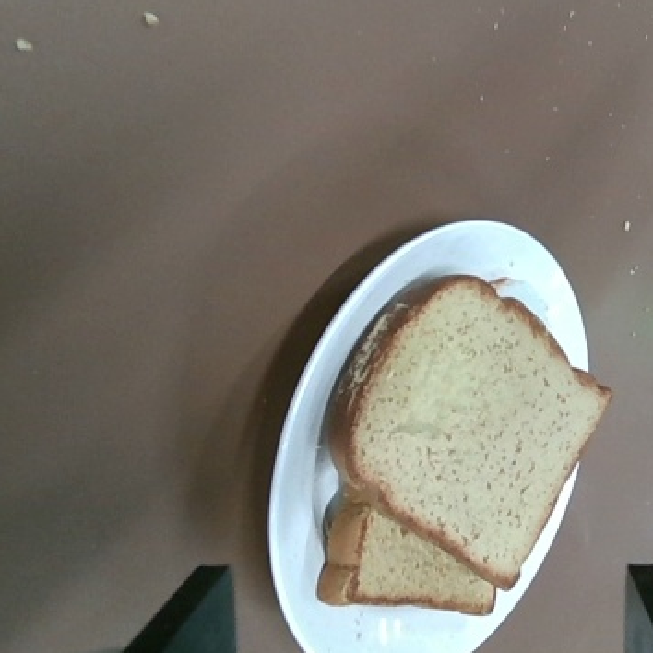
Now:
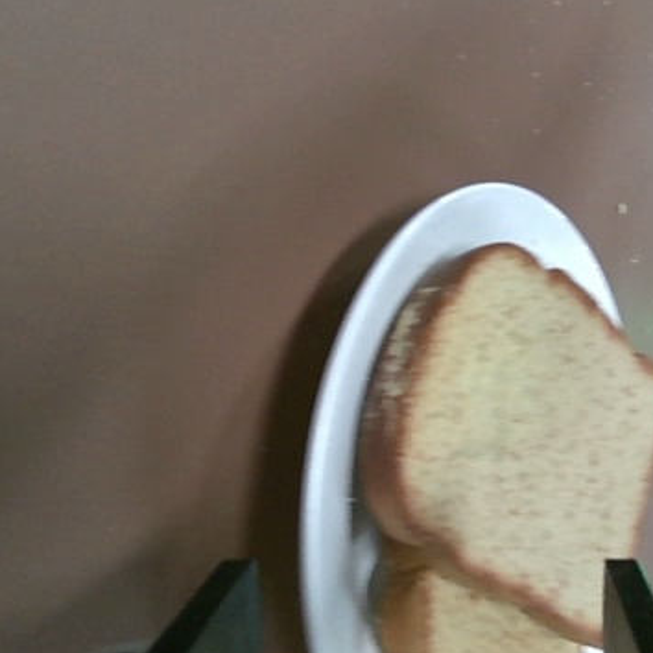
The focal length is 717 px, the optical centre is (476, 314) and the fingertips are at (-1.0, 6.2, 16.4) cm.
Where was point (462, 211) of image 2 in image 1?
[443, 243]
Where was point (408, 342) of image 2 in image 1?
[375, 344]
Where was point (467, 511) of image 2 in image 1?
[401, 472]
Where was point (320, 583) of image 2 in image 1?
[283, 502]
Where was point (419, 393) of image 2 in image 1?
[375, 383]
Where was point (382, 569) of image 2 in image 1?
[339, 498]
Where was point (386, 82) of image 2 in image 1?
[405, 125]
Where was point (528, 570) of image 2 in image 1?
[446, 521]
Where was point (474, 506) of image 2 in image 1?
[408, 468]
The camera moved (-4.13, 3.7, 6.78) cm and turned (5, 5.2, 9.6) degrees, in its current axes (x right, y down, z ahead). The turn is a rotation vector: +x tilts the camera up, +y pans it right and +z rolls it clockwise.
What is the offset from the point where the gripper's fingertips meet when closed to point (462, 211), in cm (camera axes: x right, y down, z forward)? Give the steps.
Match in image 1: (443, 243)
Lens distortion: small
Corrected for the turn = (443, 243) rotated by (-5, -5.2, -9.6) degrees = (372, 317)
Disparity in y = 317 − 211 = 106 px
Pixels from centre = 317 − 314 = 3 px
Depth = (focal length × move down − pixels from centre × move ahead) ÷ disparity = (717 × 3.7 − 3 × 6.78) ÷ 106 = (2652.9 − 20.34) ÷ 106 = 2632.56 ÷ 106 = 24.8 cm
Right of the camera = (x − centre x) × depth ÷ focal length = (462 − 476) × 24.8 ÷ 717 = -0.5 cm
Down from the camera = (y − centre y) × depth ÷ focal length = (211 − 314) × 24.8 ÷ 717 = -3.6 cm
Offset = (right, down, depth) − fingertips = (-0.5, -3.6, 24.8) − (-1.0, 6.2, 16.4) = (0.5, -9.8, 8.4) cm
Would the fingertips close on that exact spot? no
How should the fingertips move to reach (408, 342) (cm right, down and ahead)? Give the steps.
Match in image 1: (375, 344)
Lens distortion: small
Corrected for the turn = (375, 344) rotated by (-5, -5.2, -9.6) degrees = (319, 430)
Disparity in x = 319 − 408 = -89 px
Pixels from centre = 319 − 476 = -157 px
Depth = (focal length × move right − pixels from centre × move ahead) ÷ disparity = (717 × (-4.13) − (-157) × 6.78) ÷ (-89) = (-2961.21 − (-1064.46)) ÷ (-89) = -1896.75 ÷ (-89) = 21.3 cm
Right of the camera = (x − centre x) × depth ÷ focal length = (408 − 476) × 21.3 ÷ 717 = -2.0 cm
Down from the camera = (y − centre y) × depth ÷ focal length = (342 − 314) × 21.3 ÷ 717 = 0.8 cm
Offset = (right, down, depth) − fingertips = (-2.0, 0.8, 21.3) − (-1.0, 6.2, 16.4) = (-1.0, -5.4, 4.9) cm
Would the fingertips close on that exact spot? no
